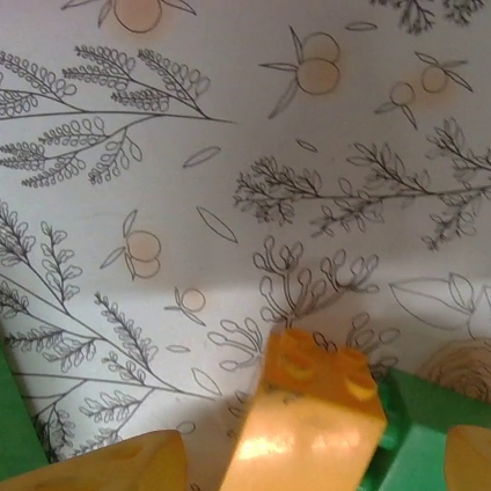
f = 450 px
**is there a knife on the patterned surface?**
no, no knife in view

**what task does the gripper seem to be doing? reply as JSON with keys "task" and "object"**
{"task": "picking up or placing a toy brick", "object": "orange brick"}

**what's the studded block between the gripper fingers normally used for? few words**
building toy structures

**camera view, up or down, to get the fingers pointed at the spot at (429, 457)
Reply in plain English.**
Move down in the image.

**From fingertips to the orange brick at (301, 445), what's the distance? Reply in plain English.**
1.4 cm.

